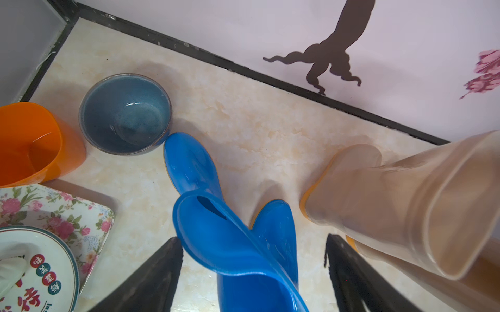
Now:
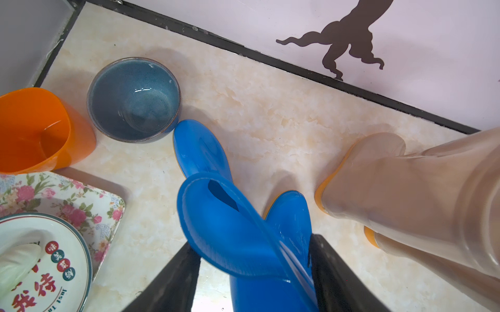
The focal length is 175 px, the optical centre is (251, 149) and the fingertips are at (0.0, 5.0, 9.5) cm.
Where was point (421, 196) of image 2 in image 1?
[383, 205]
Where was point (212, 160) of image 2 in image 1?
[202, 171]
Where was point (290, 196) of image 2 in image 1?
[276, 205]
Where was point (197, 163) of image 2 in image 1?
[187, 174]
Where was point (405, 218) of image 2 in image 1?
[371, 224]
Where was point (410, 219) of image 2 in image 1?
[375, 226]
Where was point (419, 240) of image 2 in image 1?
[382, 244]
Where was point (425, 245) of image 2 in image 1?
[387, 249]
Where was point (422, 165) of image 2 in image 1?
[388, 177]
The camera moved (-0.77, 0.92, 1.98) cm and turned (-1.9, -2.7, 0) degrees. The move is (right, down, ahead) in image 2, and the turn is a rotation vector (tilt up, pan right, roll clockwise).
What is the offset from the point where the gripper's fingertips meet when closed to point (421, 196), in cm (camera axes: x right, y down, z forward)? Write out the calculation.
In image 1: (383, 205)
Lens distortion: small
Without the rotation = (383, 205) rotated by (1.9, 2.7, 0) degrees = (395, 201)
Parallax in x = 395 − 421 = -26 px
Pixels from centre = 395 − 251 = 144 px
Depth = (focal length × move right − pixels from centre × move ahead) / parallax = (175 × (-0.77) − 144 × 1.98) / (-26) = (-134.75 − 285.12) / (-26) = -419.87 / (-26) = 16.1 cm
Right of the camera ≈ 15.6 cm
Down from the camera ≈ 4.1 cm
From the fingertips = (right, down, depth) − fingertips = (15.6, 4.1, 16.1) − (0.0, 5.0, 9.5) = (15.6, -0.9, 6.6) cm
Between the fingers? no
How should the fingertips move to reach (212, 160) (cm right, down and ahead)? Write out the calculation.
In image 1: (202, 171)
Lens distortion: small
Without the rotation = (202, 171) rotated by (1.9, 2.7, 0) degrees = (211, 165)
Parallax in y = 165 − 160 = 5 px, too small to triangulate
Depth by eye ≈ 29.9 cm
Right of the camera ≈ -6.6 cm
Down from the camera ≈ 1.7 cm
From the fingertips = (right, down, depth) − fingertips = (-6.6, 1.7, 29.9) − (0.0, 5.0, 9.5) = (-6.6, -3.3, 20.4) cm
Between the fingers? no
